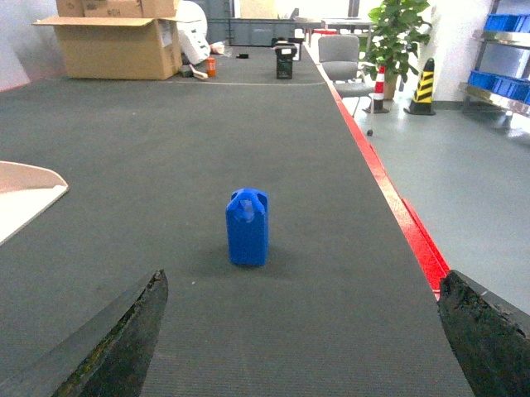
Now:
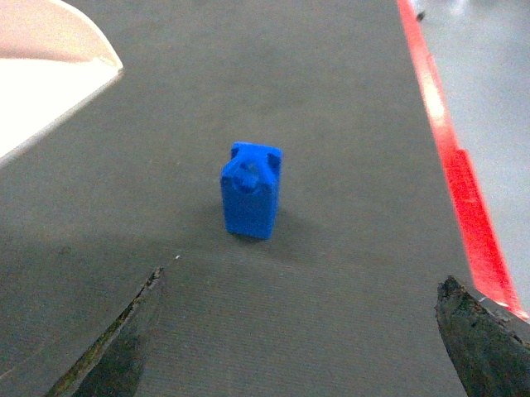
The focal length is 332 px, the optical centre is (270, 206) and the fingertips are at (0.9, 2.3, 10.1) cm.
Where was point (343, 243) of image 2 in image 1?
[322, 263]
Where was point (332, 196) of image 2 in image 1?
[310, 235]
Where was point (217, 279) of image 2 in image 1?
[226, 295]
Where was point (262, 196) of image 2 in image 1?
[257, 223]
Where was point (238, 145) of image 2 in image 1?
[236, 191]
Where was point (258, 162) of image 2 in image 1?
[252, 197]
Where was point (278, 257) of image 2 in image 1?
[273, 276]
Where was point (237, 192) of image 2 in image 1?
[238, 222]
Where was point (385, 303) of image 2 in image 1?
[362, 298]
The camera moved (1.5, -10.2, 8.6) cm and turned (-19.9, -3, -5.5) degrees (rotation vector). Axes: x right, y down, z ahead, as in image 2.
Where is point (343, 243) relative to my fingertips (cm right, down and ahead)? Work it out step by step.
Same point in image 1: (322, 263)
Lens distortion: small
With the camera's turn undone = (322, 263) rotated by (19.9, 3, 5.5) degrees = (340, 152)
Disparity in y = 152 - 243 = -91 px
Pixels from centre = 152 - 206 = -54 px
Depth = (focal length * move down - pixels from centre * move ahead) / disparity = (332 * (-10.2) - (-54) * 8.6) / (-91) = (-3386.4 - (-464.4)) / (-91) = -2922 / (-91) = 32.1 cm
Right of the camera = (x - centre x) * depth / focal length = (343 - 270) * 32.1 / 332 = 7.1 cm
Down from the camera = (y - centre y) * depth / focal length = (243 - 206) * 32.1 / 332 = 3.6 cm
Offset = (right, down, depth) - fingertips = (7.1, 3.6, 32.1) - (0.9, 2.3, 10.1) = (6.2, 1.3, 22.0) cm
Between the fingers? no
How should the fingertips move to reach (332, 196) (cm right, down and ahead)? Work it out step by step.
Same point in image 1: (310, 235)
Lens distortion: small
With the camera's turn undone = (310, 235) rotated by (19.9, 3, 5.5) degrees = (332, 122)
Disparity in y = 122 - 196 = -74 px
Pixels from centre = 122 - 206 = -84 px
Depth = (focal length * move down - pixels from centre * move ahead) / disparity = (332 * (-10.2) - (-84) * 8.6) / (-74) = (-3386.4 - (-722.4)) / (-74) = -2664 / (-74) = 36.0 cm
Right of the camera = (x - centre x) * depth / focal length = (332 - 270) * 36.0 / 332 = 6.7 cm
Down from the camera = (y - centre y) * depth / focal length = (196 - 206) * 36.0 / 332 = -1.1 cm
Offset = (right, down, depth) - fingertips = (6.7, -1.1, 36.0) - (0.9, 2.3, 10.1) = (5.8, -3.4, 25.9) cm
Between the fingers? no
